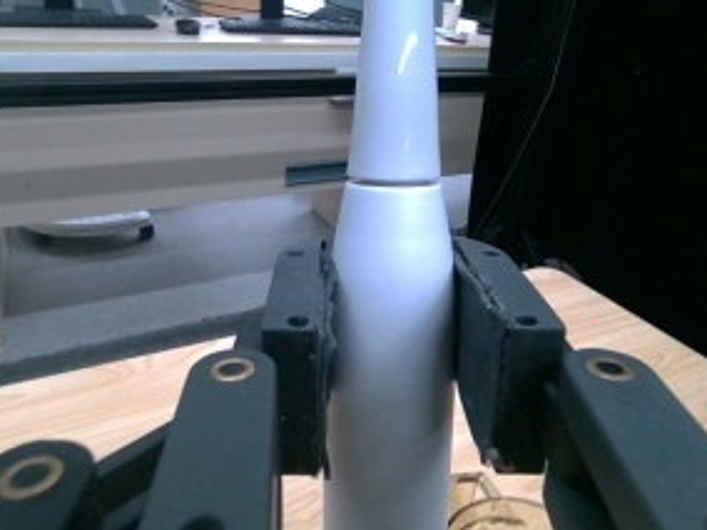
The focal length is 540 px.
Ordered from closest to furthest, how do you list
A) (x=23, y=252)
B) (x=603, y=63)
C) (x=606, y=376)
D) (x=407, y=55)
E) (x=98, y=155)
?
(x=606, y=376)
(x=407, y=55)
(x=98, y=155)
(x=603, y=63)
(x=23, y=252)

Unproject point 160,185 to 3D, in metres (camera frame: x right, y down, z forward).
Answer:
(-0.483, -0.199, 1.327)

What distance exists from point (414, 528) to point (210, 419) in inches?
2.23

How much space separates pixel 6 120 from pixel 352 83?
2.405 feet

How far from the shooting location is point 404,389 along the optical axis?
95 millimetres

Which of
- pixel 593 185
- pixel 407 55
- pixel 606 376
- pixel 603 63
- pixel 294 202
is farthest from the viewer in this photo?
pixel 294 202

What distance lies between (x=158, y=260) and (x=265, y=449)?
1752 millimetres

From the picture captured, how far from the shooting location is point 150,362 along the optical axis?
17.79 inches

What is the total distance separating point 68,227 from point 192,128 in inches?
25.38

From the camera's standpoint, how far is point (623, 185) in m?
1.347

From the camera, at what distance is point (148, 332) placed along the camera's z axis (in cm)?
138.4

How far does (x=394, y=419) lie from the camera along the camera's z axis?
95 mm

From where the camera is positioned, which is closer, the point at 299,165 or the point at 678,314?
the point at 678,314

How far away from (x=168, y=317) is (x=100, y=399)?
3.559 ft

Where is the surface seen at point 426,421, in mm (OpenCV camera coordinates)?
(13, 28, 97)

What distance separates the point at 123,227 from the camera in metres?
1.727

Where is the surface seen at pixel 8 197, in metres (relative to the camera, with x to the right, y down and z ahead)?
(-0.774, -0.151, 1.172)

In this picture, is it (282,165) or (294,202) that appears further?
(294,202)

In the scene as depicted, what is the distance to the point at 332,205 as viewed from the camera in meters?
1.961

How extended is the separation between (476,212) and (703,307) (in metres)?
0.573

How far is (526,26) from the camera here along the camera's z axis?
4.286 ft

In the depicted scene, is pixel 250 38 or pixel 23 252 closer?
pixel 250 38

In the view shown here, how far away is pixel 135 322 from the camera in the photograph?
55.92 inches
